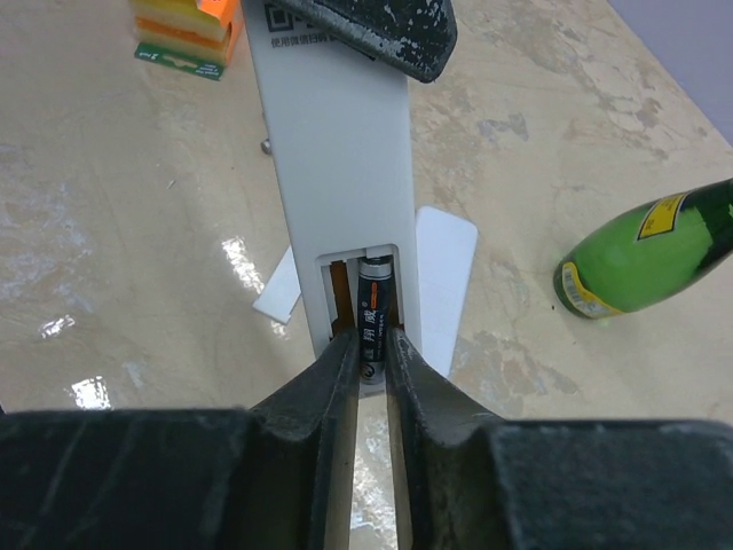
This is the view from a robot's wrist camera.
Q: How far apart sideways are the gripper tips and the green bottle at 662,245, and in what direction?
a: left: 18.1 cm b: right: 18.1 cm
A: b
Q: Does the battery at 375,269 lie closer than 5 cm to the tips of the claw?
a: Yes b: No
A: a
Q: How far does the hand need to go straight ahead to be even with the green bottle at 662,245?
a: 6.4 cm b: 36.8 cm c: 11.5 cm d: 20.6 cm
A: c
